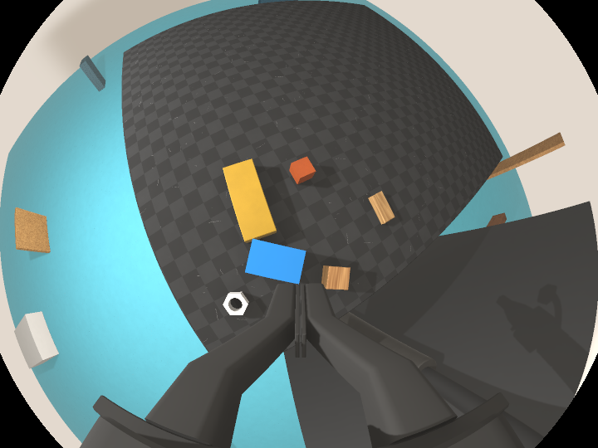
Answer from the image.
> How distant is the nut located at x=231, y=308 from the block located at x=275, y=261? In inches, please. Just the number.
4.9
> How far is the nut located at x=231, y=308 from me, looking through this camera? In inches, please. Just the number.
12.6
> Quick one: the block located at x=275, y=261 nearer the lens than point x=317, y=94? Write 1 for yes and 0 for no.
1
